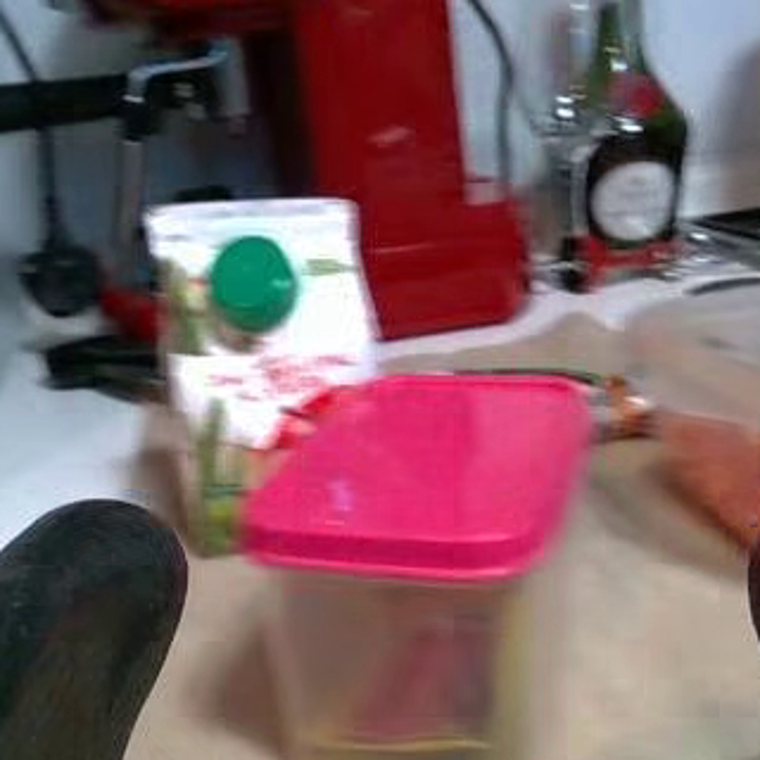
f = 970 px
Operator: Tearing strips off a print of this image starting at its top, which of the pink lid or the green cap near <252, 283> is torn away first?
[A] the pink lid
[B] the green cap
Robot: B
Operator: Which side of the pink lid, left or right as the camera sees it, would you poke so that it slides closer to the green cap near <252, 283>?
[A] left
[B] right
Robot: B
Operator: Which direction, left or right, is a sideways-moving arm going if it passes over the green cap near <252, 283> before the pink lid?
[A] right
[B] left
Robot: A
